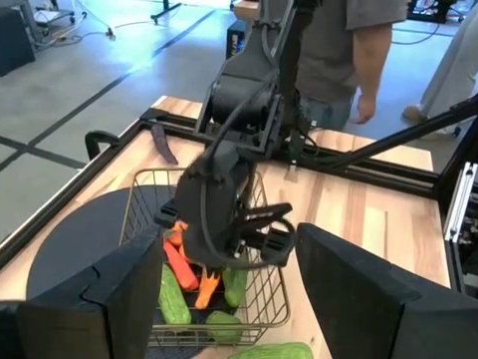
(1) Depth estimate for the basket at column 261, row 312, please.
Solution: approx. 502 millimeters
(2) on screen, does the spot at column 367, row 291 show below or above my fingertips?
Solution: below
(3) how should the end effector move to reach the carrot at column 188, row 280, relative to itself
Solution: left by 28 millimeters, down by 265 millimeters, forward by 332 millimeters
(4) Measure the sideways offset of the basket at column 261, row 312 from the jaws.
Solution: right by 86 millimeters
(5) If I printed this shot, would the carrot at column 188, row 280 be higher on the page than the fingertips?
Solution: no
